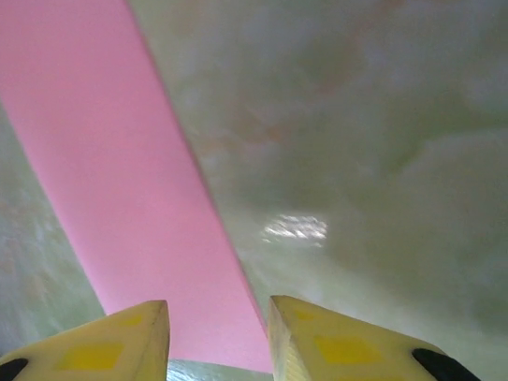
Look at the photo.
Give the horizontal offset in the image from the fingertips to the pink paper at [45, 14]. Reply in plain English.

6.5 centimetres left.

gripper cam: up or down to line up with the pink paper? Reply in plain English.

Camera frame says up.

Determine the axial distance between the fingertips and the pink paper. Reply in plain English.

Approx. 8.0 centimetres.

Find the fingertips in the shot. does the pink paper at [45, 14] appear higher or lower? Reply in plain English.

In the shot, the pink paper at [45, 14] appears higher than the fingertips.

